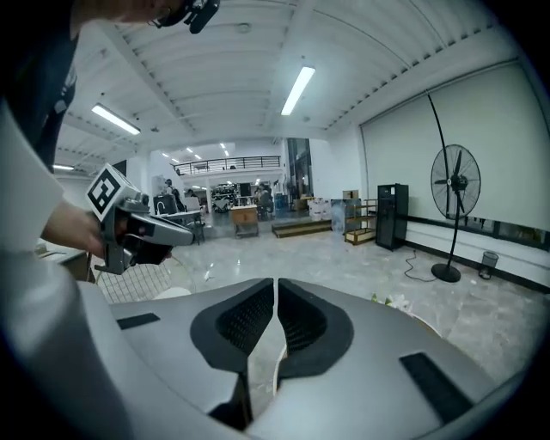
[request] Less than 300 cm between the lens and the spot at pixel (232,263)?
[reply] yep
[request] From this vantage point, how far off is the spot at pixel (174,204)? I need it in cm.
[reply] 339.4 cm
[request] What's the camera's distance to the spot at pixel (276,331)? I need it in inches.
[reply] 30.0 in
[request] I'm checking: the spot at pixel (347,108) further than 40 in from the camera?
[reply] yep
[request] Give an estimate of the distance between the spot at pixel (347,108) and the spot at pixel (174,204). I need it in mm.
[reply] 5390 mm
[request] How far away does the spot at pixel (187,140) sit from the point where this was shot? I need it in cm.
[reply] 291.2 cm
